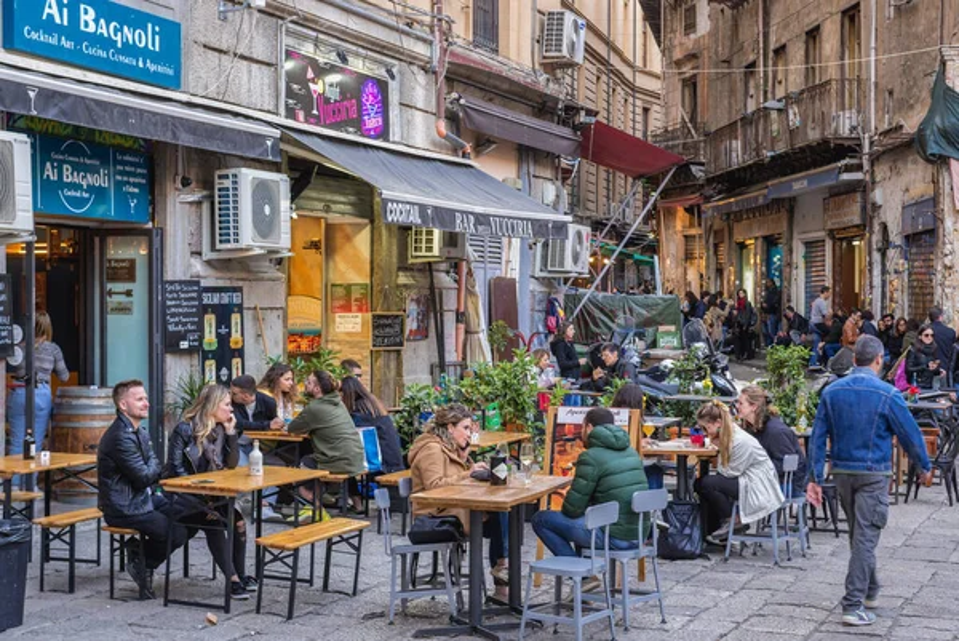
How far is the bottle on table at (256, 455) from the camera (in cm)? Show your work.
Opposite edges: (255, 439), (256, 476)
True size ≈ 23.5 cm
Apparent size = √((256 − 255)² + (476 − 439)²) = 37 px
Focal length ≈ 1350 px
Depth = focal length × true size / apparent size = 1350 × 23.5 / 37 = 857.4 cm
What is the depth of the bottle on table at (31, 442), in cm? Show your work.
Opposite edges: (30, 429), (30, 458)
True size ≈ 21.2 cm
Apparent size = 458 − 429 = 29 px
Depth = focal length × true size / apparent size = 1350 × 21.2 / 29 = 986.9 cm
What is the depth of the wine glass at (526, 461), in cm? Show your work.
Opposite edges: (527, 442), (527, 484)
True size ≈ 40.4 cm
Apparent size = 484 − 442 = 42 px
Depth = focal length × true size / apparent size = 1350 × 40.4 / 42 = 1298.6 cm
